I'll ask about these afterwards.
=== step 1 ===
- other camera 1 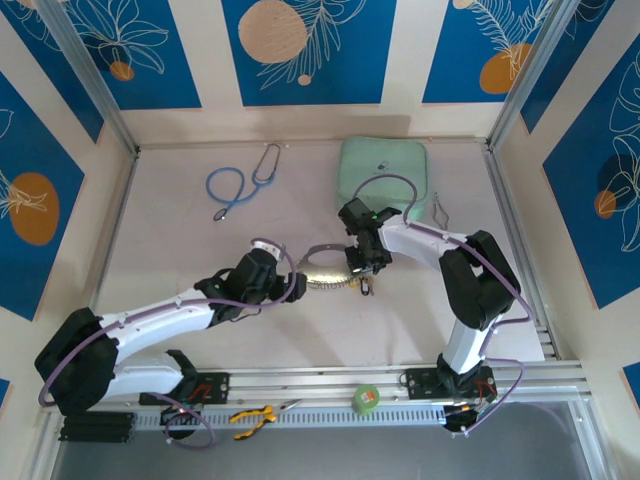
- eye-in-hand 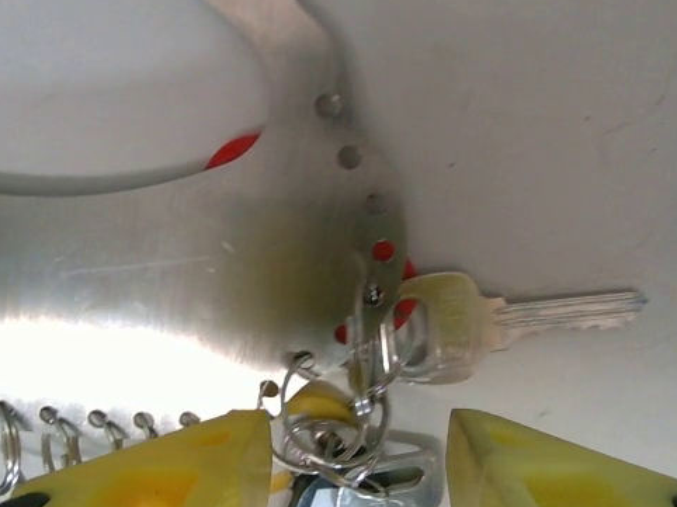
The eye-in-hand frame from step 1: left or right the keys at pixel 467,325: Right
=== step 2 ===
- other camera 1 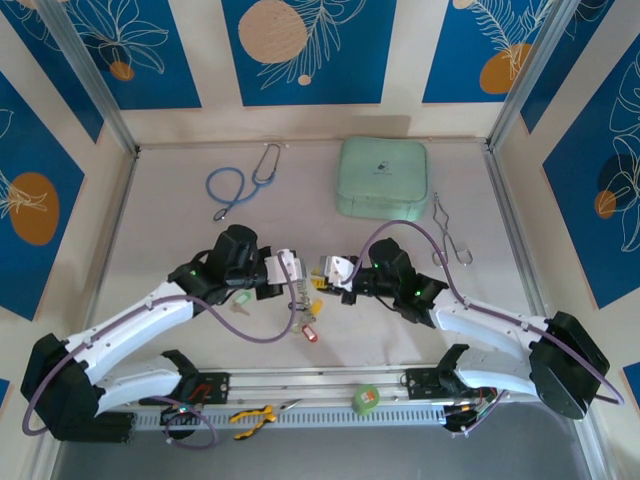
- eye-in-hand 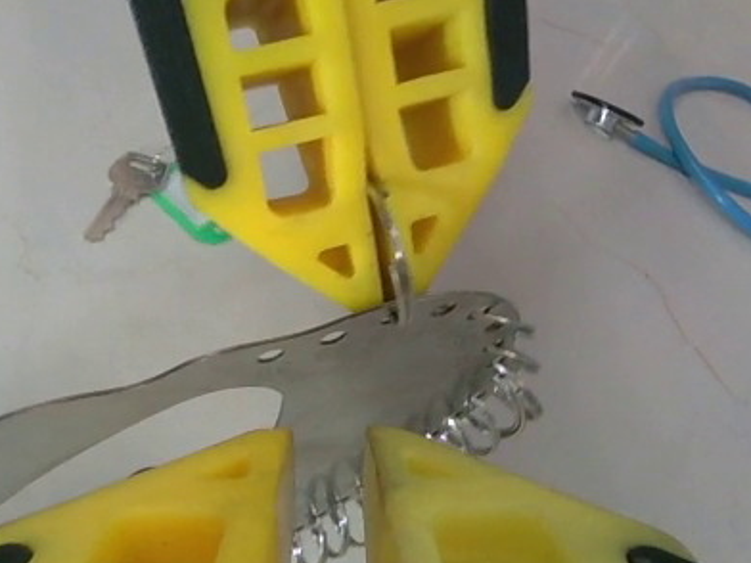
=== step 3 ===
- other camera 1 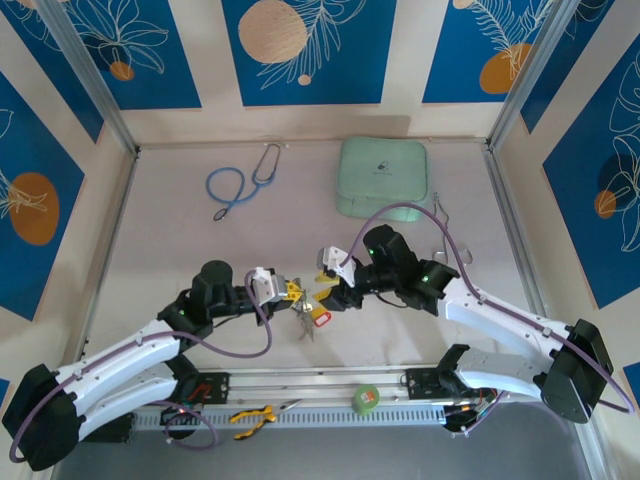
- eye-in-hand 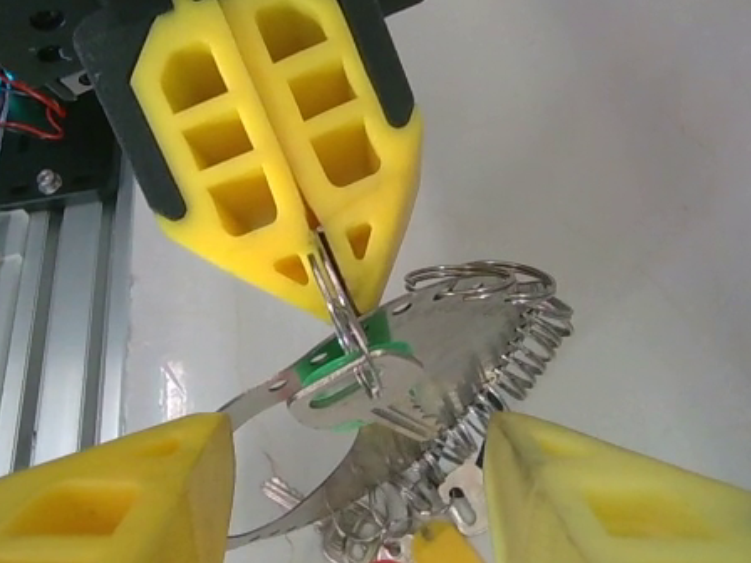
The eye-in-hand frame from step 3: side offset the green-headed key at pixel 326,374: Left: 0.6 centimeters
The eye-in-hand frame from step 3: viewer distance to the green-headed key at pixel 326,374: 12.4 centimeters
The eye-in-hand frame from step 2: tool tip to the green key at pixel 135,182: 25.3 centimeters
